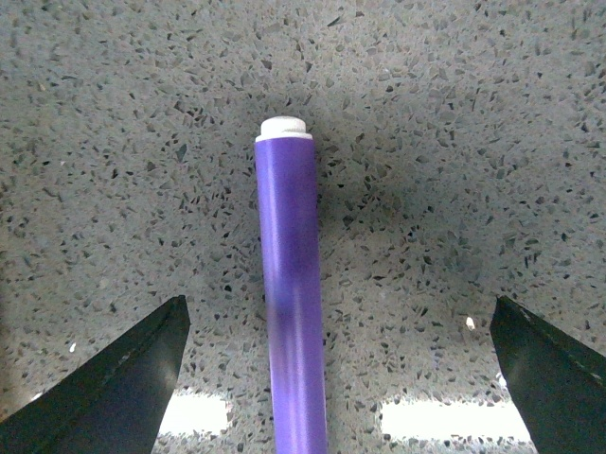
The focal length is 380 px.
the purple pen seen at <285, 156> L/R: Left
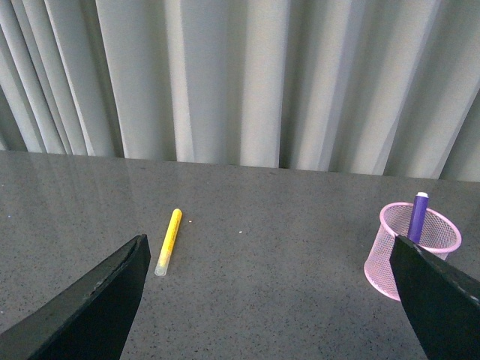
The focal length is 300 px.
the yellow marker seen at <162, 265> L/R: Left
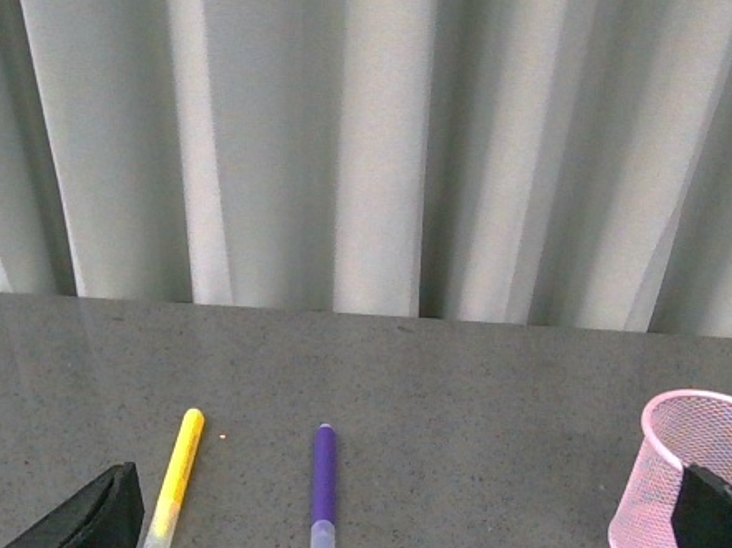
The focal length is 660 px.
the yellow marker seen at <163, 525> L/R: Left
